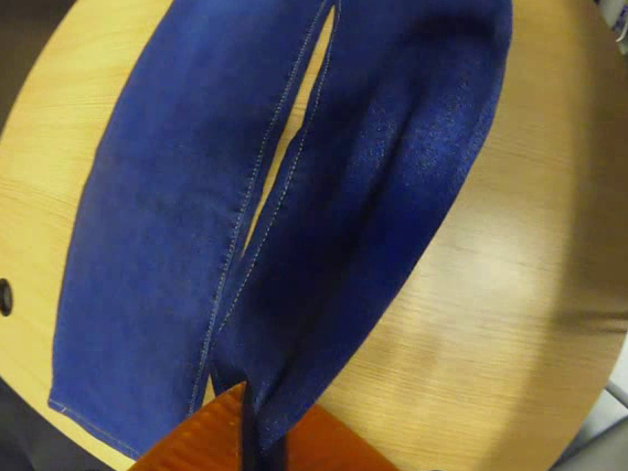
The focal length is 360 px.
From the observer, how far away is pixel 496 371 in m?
0.199

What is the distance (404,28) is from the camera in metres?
0.224

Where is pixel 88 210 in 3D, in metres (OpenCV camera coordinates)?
(-0.221, -0.030, 0.297)

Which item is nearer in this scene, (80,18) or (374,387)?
(374,387)

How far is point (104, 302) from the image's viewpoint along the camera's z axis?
0.279 m

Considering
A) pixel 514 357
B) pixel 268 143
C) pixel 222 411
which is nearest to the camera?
pixel 222 411

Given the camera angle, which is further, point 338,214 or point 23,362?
point 23,362

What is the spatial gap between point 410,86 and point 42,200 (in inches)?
16.20

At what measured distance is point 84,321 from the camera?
284 millimetres

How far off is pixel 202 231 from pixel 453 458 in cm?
27.7

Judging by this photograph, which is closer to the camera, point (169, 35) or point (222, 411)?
point (222, 411)

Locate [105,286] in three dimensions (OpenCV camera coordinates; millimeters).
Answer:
(-191, 53, 281)

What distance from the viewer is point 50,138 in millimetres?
342

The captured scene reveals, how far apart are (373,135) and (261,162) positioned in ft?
0.289

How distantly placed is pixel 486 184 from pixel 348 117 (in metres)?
0.107

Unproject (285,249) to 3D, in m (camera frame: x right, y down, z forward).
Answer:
(-0.019, 0.011, 0.235)

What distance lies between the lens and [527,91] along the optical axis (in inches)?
8.27

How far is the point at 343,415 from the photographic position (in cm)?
22.0

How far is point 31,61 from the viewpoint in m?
0.410

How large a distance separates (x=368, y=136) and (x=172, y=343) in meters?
0.231

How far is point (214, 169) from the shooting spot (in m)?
0.265

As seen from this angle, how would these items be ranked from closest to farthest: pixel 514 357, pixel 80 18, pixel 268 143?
pixel 514 357, pixel 268 143, pixel 80 18

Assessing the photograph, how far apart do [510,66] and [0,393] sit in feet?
2.824
